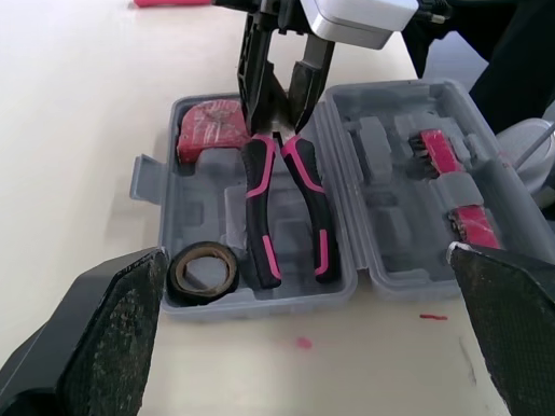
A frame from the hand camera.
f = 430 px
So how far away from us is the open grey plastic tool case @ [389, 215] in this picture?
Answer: around 28.6 centimetres
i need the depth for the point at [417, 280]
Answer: around 24.3 centimetres
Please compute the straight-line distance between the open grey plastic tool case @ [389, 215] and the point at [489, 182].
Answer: around 7.5 centimetres
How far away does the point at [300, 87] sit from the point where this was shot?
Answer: around 27.4 centimetres
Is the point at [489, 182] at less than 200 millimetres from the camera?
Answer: no
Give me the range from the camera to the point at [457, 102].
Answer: around 33.7 centimetres
